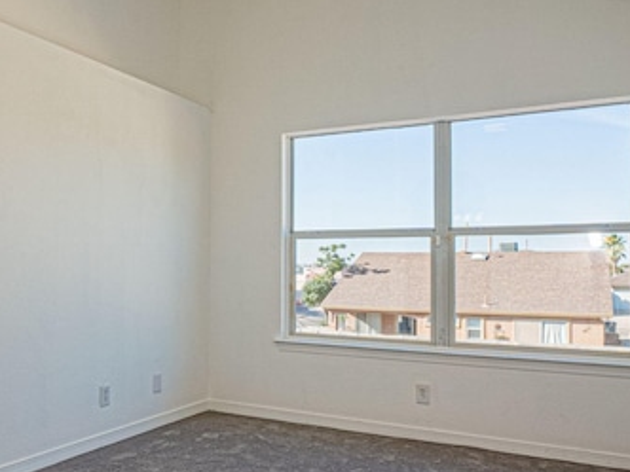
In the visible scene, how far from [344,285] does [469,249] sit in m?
0.88

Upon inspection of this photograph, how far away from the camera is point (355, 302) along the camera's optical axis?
4591 mm

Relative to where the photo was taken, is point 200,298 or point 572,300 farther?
point 200,298

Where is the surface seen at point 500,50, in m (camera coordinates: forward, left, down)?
(4.17, -1.09, -1.12)

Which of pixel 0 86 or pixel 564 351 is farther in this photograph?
pixel 564 351

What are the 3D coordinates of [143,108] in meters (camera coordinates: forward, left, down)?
(4.27, 1.13, -0.83)

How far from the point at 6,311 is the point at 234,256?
194 centimetres

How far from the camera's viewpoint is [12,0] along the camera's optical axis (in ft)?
11.6

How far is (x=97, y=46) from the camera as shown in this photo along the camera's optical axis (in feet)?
13.8

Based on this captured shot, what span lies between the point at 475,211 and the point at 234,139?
1811mm

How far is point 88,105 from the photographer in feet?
12.4

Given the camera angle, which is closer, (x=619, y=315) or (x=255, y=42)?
(x=619, y=315)

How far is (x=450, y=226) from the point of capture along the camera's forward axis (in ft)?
14.2

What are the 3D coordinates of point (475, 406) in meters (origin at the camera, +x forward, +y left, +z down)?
(4.15, -0.96, 1.04)

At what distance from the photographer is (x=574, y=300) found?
403cm

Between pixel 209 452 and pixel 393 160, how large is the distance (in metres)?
2.20

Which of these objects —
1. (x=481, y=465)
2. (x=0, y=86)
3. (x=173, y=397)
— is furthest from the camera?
(x=173, y=397)

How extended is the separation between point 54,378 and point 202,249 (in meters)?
1.65

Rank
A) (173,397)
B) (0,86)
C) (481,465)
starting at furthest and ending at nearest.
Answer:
(173,397) → (481,465) → (0,86)

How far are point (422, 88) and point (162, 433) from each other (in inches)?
109

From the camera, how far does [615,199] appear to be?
155 inches

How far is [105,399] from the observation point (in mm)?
3860

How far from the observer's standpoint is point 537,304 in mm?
4105
